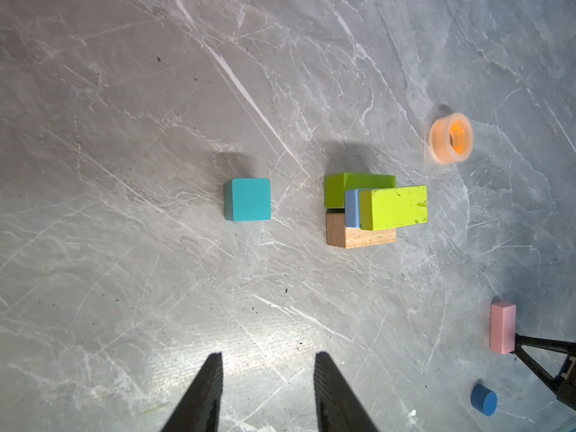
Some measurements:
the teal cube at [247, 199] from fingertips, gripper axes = left by 1 cm, up by 2 cm and forward by 11 cm
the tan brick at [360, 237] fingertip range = 16 cm
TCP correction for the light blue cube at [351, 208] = right by 7 cm and up by 0 cm
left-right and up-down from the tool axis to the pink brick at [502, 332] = right by 32 cm and down by 19 cm
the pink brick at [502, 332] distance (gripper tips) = 41 cm
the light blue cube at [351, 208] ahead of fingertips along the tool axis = 13 cm
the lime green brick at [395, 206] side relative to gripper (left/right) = right
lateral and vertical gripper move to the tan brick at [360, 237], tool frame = right by 9 cm and down by 3 cm
